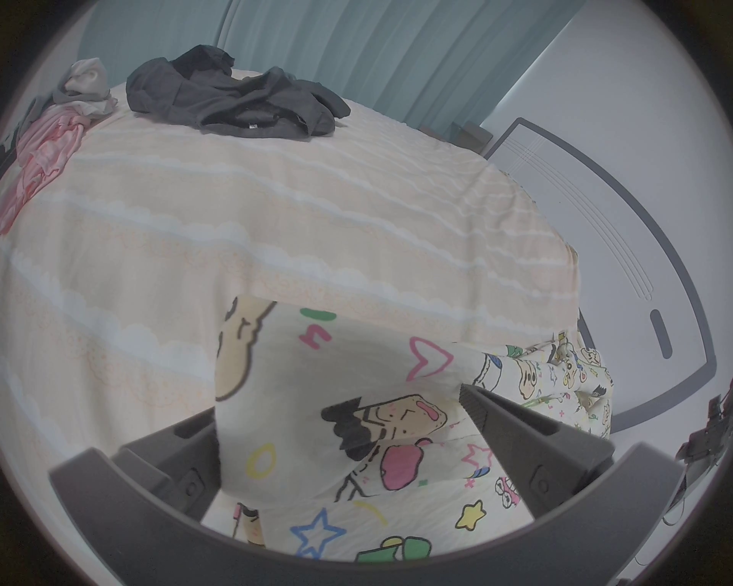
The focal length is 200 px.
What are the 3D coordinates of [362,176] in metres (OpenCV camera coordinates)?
(-0.004, -0.153, 0.236)

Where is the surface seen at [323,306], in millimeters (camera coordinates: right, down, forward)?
(-25, 8, 119)

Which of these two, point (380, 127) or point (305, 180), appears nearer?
point (305, 180)

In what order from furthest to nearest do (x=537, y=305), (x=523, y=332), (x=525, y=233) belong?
(x=525, y=233) → (x=537, y=305) → (x=523, y=332)

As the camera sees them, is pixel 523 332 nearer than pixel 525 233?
Yes

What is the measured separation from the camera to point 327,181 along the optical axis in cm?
19.5

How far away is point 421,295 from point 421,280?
0.056 feet

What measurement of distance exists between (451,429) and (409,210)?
0.764 feet

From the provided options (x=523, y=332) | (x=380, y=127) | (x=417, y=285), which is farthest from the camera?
(x=380, y=127)

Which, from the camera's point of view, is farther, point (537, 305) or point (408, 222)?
point (537, 305)

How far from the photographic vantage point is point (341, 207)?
177mm

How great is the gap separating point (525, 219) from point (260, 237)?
1.796 feet

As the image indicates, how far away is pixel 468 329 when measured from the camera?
165 mm

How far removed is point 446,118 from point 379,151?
133.3 centimetres

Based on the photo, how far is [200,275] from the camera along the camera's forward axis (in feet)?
0.302

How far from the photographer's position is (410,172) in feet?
1.113

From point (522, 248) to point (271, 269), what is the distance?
18.44 inches

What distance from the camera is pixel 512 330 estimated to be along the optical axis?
20.1 cm

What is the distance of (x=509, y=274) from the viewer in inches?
10.95

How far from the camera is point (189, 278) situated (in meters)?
0.088

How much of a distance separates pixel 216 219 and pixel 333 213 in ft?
0.309

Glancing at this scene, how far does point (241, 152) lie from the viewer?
6.41 inches

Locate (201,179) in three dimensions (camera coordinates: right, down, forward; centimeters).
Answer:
(-13.9, -9.7, 12.3)
